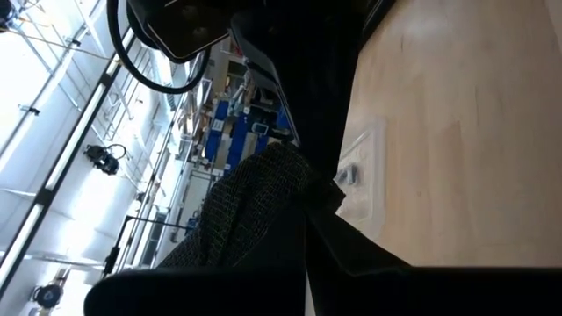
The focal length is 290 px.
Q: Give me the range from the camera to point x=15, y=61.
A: about 287.3 cm
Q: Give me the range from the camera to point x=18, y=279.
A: about 321.1 cm
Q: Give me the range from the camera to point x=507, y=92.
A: about 22.6 cm
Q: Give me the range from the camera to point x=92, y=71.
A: about 370.3 cm
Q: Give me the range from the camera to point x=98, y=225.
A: about 422.7 cm
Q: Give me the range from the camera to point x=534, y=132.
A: about 19.9 cm
